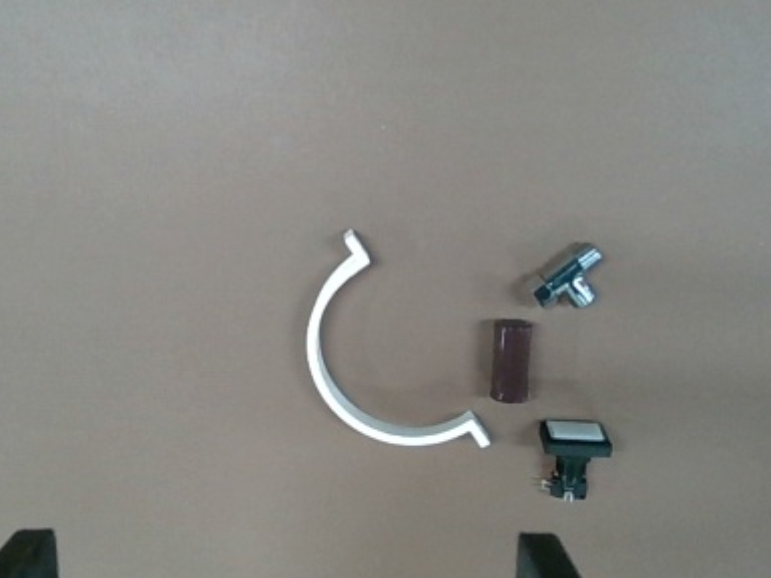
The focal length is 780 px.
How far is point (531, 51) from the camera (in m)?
0.574
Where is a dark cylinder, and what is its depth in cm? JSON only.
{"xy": [510, 370], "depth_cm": 59.7}
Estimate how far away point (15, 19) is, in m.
0.600
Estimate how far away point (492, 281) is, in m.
0.608
